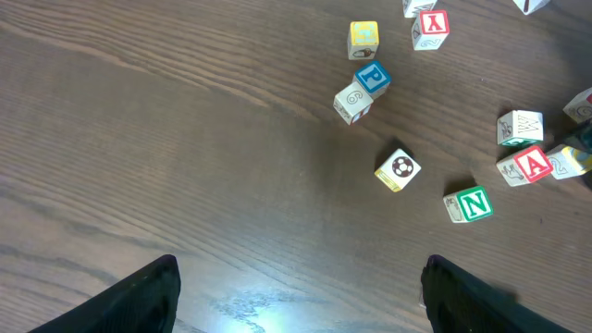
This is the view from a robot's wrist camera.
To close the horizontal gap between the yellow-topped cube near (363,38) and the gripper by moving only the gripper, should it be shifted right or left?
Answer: right
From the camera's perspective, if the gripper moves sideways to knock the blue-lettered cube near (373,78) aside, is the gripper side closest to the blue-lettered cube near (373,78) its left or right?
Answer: right
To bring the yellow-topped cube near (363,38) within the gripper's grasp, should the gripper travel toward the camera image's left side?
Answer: no
